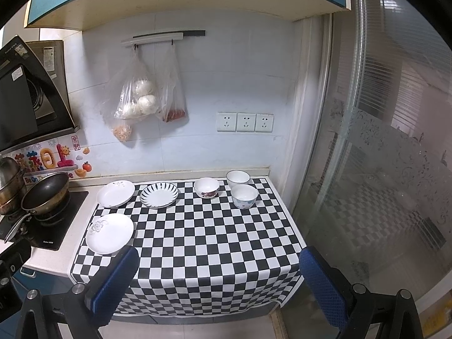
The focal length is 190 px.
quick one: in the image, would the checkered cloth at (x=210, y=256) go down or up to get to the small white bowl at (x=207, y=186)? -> Up.
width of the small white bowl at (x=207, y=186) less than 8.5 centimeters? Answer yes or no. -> No.
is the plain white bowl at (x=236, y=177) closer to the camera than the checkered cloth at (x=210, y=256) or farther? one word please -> Farther.
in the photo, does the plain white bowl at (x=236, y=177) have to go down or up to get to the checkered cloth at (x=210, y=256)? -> Down.
